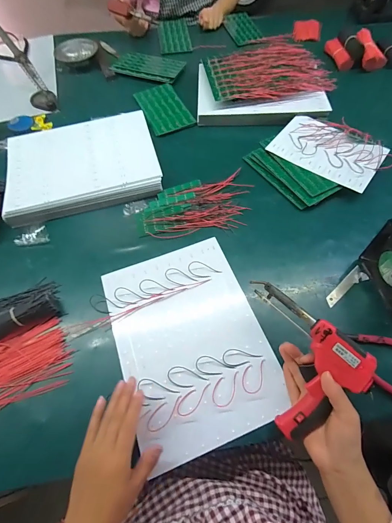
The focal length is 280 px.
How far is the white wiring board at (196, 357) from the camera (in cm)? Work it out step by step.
Edges: (158, 256), (222, 445)
Real span ≈ 33.0 cm
Apparent span = √((222 − 158)² + (445 − 256)²) = 200 px
Distance from the camera = focal length × real span ÷ apparent span = 280 × 33.0 ÷ 200 = 46.2 cm
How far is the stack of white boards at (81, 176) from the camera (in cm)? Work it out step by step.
Edges: (1, 209), (162, 171)
Real span ≈ 37.6 cm
Apparent span = √((162 − 1)² + (209 − 171)²) = 165 px
Distance from the camera = focal length × real span ÷ apparent span = 280 × 37.6 ÷ 165 = 63.8 cm
